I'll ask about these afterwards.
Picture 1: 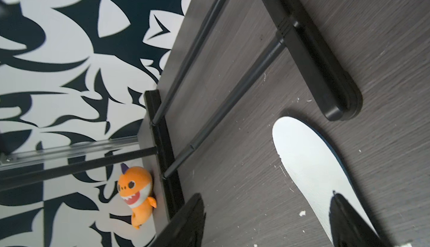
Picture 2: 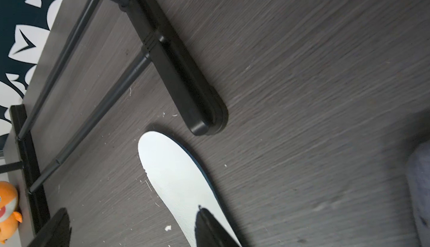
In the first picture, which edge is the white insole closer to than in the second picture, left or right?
right
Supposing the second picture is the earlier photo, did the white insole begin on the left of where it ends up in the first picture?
yes
